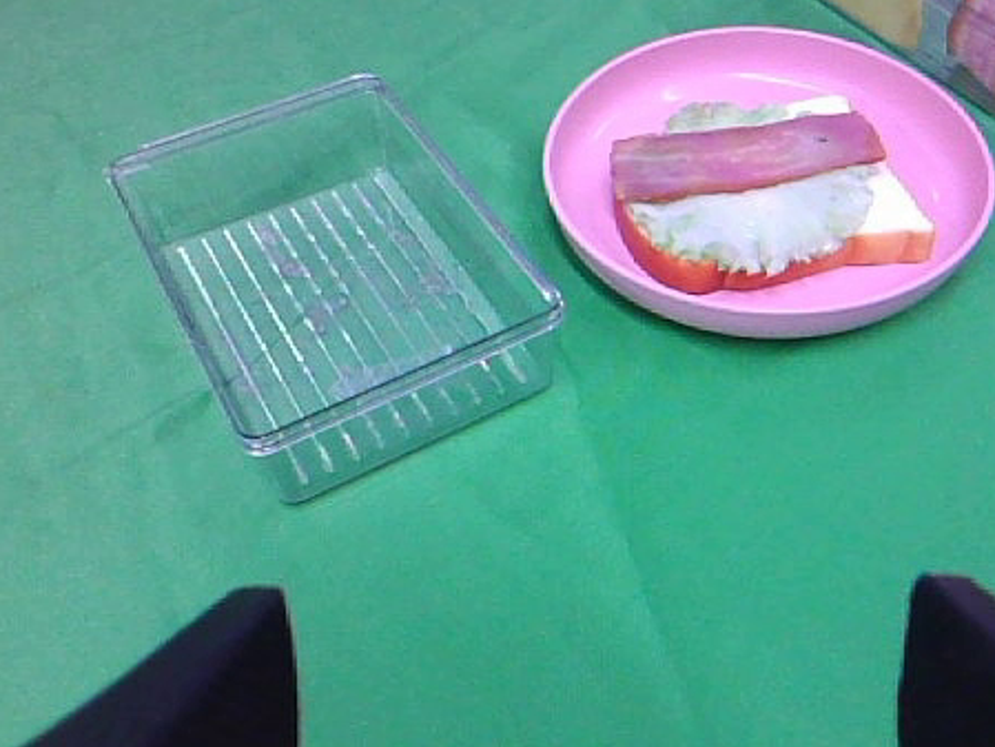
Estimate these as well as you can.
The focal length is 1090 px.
Prompt: What's the actual width across the sandwich at (767, 196)?
Response: 14 cm

Prompt: Quick one: depth of the pinkish-red bacon strip at (734, 158)?
Response: 52 cm

Prompt: Along its longest axis, how long is the pinkish-red bacon strip at (734, 158)?
Response: 13 cm

Prompt: I'd like the distance from the camera to the container at (360, 307).
Response: 50 cm

